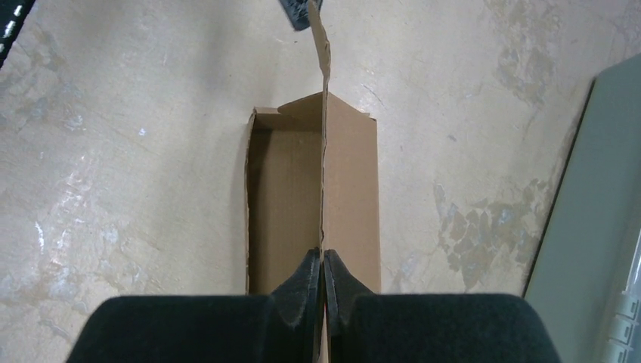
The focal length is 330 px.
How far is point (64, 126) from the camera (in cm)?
23.7
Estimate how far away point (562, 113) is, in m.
0.401
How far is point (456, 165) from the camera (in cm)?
34.5
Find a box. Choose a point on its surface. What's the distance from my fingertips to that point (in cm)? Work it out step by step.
Where the fingertips would meet: pixel (322, 244), depth ≈ 14.8 cm
Box: pixel (312, 162), depth ≈ 28.1 cm
Forward = object depth - fingertip depth = 28.1 - 14.8 = 13.3 cm
Right of the fingertips ≈ -1.0 cm
Down from the fingertips ≈ -4.6 cm
Straight-line distance = √(forward² + right² + down²) = √(13.3² + (-1.0)² + (-4.6)²) = 14.1 cm
